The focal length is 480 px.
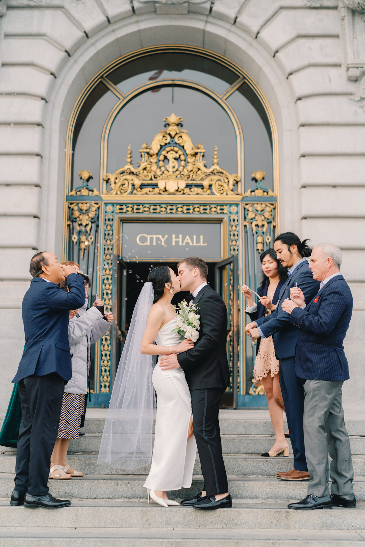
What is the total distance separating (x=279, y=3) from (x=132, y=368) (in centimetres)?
737

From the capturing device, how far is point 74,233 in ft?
29.3

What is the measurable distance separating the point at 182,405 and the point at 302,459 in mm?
1326

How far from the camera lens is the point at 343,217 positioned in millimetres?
8141

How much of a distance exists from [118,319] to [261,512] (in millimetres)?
4658

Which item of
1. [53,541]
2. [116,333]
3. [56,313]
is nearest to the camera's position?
[53,541]

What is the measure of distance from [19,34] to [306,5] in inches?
202

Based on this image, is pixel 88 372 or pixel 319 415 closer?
pixel 319 415

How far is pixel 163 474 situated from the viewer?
4168 millimetres

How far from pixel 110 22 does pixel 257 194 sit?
420 centimetres

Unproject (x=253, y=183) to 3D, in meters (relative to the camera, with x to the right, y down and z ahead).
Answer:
(1.36, -1.71, 9.22)

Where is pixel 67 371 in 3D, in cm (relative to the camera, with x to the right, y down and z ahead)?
(-105, 89, 443)

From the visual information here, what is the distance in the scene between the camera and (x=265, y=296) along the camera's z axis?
18.3 ft

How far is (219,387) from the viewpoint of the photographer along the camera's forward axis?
14.1 ft

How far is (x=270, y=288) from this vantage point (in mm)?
5828

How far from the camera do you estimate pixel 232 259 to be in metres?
8.38

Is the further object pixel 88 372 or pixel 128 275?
pixel 128 275

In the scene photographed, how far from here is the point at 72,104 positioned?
9.31 metres

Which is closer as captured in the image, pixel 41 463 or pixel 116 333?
pixel 41 463

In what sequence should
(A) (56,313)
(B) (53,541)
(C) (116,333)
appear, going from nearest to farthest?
(B) (53,541) < (A) (56,313) < (C) (116,333)

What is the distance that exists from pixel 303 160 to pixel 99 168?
3.79m

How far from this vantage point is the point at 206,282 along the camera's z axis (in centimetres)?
470

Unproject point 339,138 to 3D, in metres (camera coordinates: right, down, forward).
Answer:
(2.69, -2.31, 8.30)
